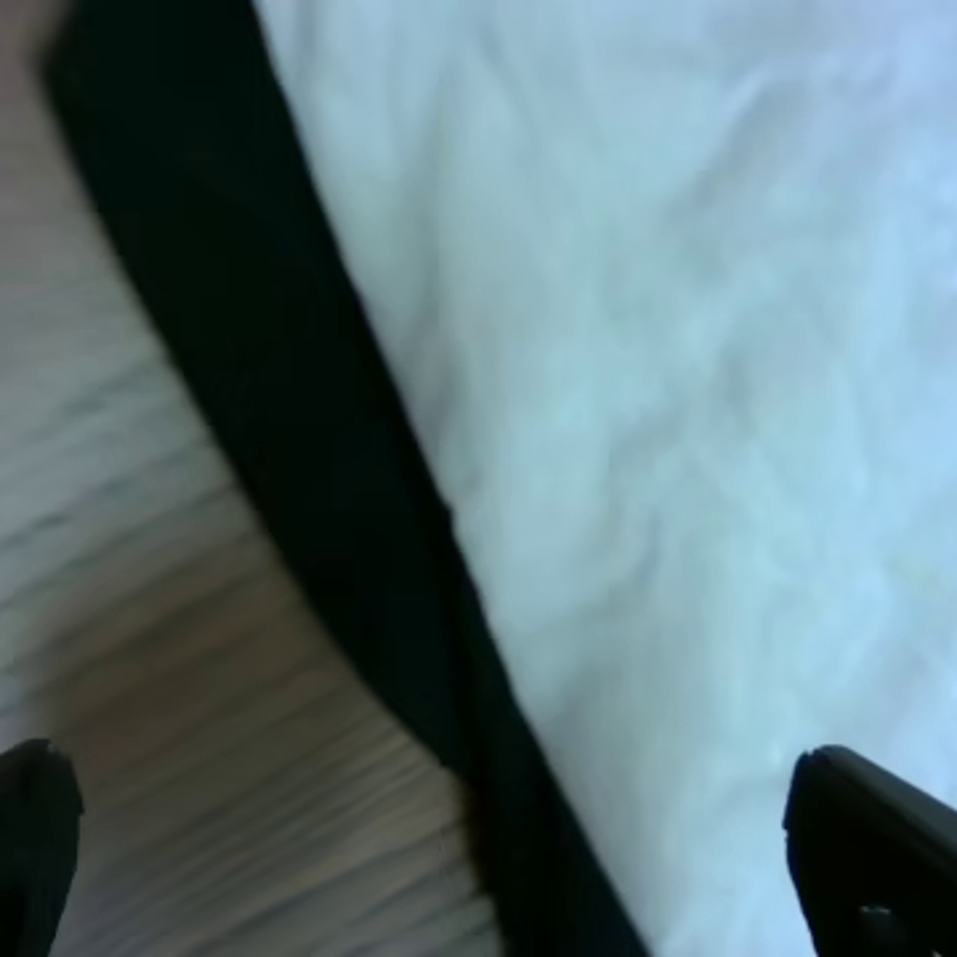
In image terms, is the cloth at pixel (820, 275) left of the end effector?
no
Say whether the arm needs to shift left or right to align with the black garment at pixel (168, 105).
left
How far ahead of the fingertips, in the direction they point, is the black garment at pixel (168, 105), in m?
roughly 0.13 m
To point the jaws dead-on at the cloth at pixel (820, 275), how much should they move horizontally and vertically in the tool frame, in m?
0.10 m right, 0.03 m up
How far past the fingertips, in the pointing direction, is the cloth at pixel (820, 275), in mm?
roughly 147 mm
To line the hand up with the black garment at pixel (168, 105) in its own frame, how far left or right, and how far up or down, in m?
0.06 m left, 0.07 m up
